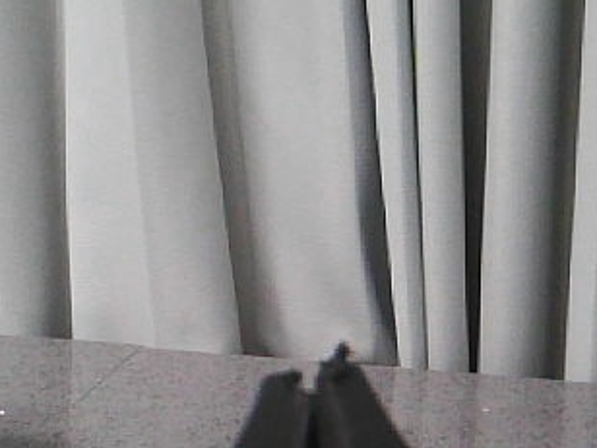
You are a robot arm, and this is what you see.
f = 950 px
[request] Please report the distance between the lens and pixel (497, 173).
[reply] About 65.9 cm.
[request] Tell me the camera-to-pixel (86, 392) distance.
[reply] About 60.5 cm.
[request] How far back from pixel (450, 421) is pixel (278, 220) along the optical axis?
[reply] About 13.4 cm.
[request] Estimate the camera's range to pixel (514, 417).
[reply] About 57.8 cm.
